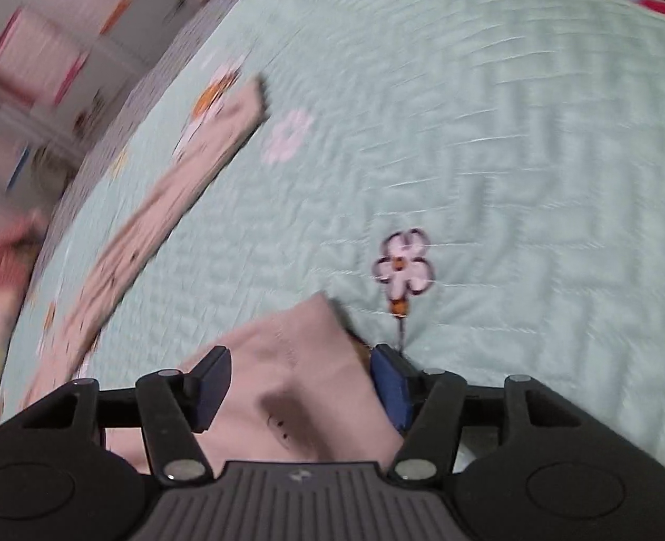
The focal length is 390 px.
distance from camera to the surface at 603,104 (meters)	0.12
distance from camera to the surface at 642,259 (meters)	0.10
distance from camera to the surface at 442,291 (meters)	0.14
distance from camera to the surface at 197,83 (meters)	0.56
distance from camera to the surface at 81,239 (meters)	0.71
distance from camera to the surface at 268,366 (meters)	0.15
